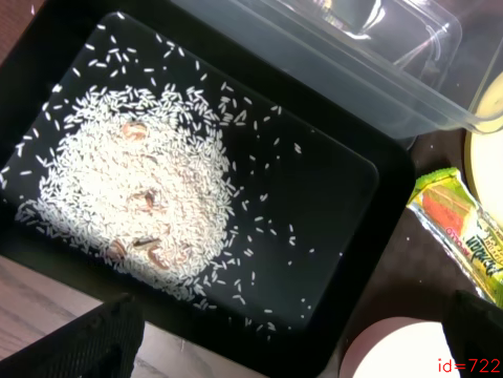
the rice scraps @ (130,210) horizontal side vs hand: left
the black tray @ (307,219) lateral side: right
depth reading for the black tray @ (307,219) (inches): 10.8
